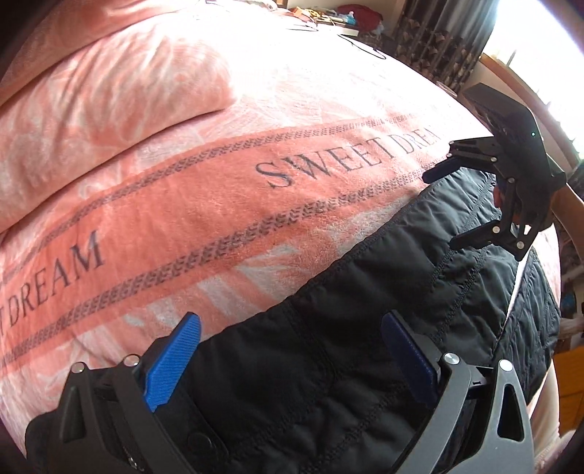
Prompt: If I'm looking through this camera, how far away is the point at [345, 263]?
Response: About 16.7cm.

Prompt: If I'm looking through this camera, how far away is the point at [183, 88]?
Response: About 17.9cm.

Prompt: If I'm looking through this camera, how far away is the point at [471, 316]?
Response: About 15.9cm.

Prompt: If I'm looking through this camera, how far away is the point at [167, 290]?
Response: About 14.9cm.

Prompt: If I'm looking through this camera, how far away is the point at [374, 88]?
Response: About 36.2cm.

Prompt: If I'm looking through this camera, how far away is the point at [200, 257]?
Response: About 16.3cm.

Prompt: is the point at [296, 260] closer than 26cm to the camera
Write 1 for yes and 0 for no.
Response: 1

